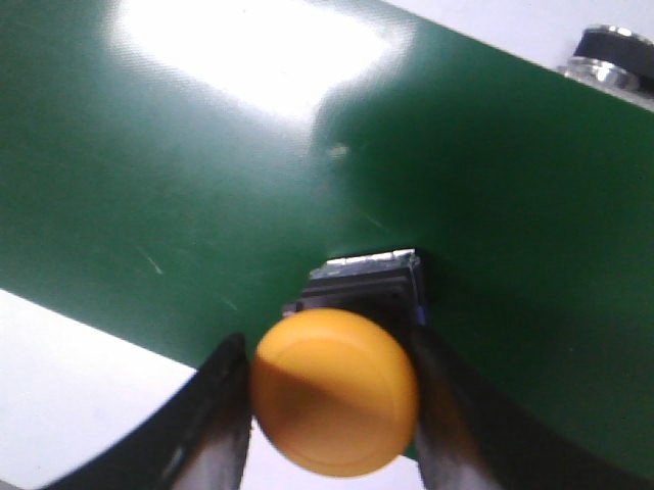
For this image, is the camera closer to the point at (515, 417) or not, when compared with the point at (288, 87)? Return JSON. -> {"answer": true}
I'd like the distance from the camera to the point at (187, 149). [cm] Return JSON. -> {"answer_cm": 18.0}
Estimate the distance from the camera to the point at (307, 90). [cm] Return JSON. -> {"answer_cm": 17.2}
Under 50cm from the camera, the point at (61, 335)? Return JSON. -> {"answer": true}
